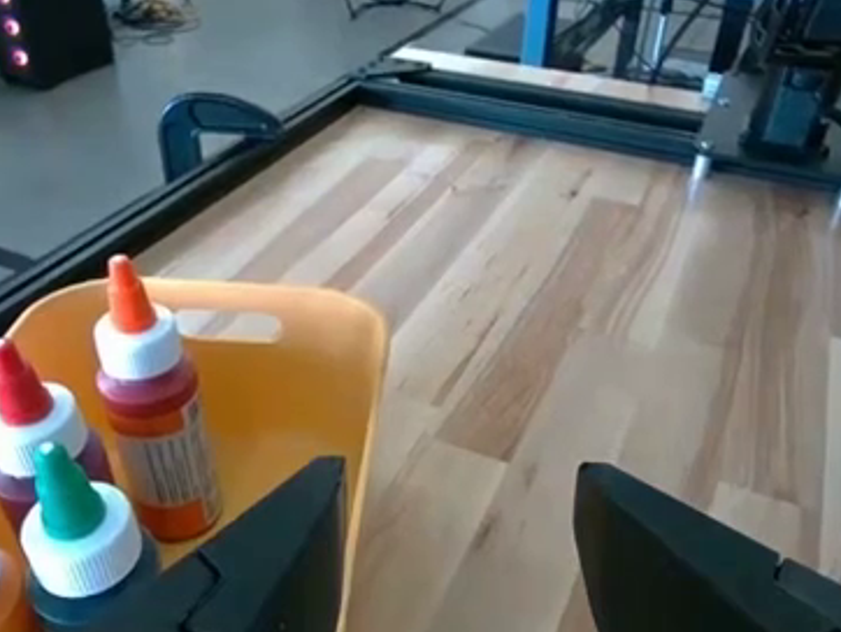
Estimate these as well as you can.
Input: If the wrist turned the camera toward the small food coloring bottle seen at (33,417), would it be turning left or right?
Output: Left
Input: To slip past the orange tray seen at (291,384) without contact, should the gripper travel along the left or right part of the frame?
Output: Right
